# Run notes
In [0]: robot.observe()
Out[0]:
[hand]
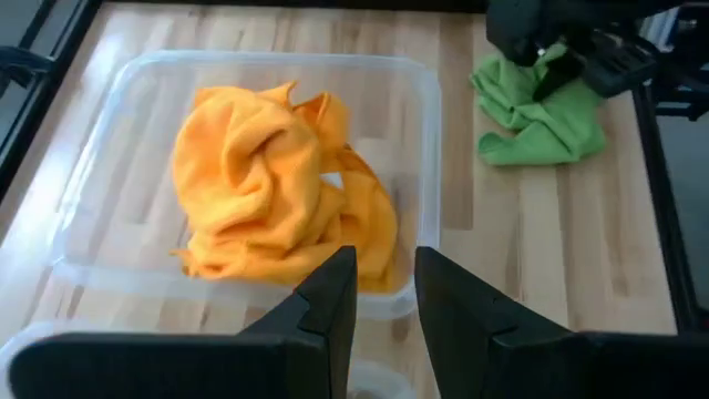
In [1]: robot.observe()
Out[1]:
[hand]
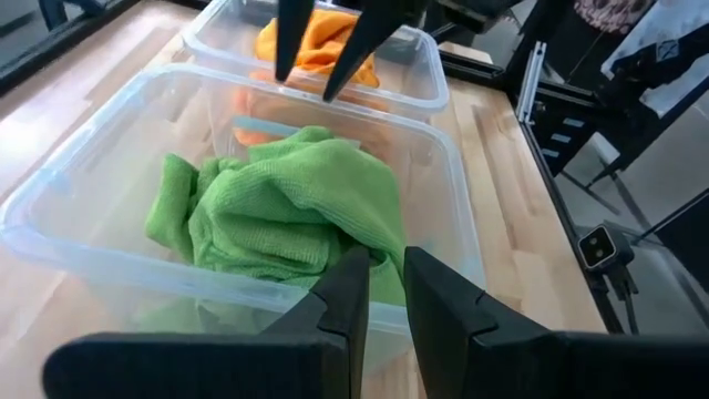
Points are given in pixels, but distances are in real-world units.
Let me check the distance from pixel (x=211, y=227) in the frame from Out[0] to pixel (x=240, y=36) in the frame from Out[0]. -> Just about 35.8 centimetres.
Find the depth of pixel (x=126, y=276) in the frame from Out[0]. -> Somewhere near 37.3 centimetres.
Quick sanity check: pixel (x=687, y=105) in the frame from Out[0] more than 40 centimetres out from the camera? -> yep
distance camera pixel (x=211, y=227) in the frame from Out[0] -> The depth is 22.7 centimetres.
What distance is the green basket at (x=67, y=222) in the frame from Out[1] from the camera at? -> I'd say 20.3 centimetres.
